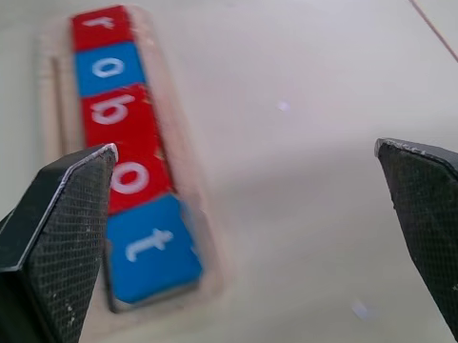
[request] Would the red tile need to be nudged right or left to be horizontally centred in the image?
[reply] right
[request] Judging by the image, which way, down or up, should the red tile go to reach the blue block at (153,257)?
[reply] down
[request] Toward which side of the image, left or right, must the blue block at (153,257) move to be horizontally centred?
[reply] right
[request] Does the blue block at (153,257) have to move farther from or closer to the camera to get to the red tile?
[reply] farther
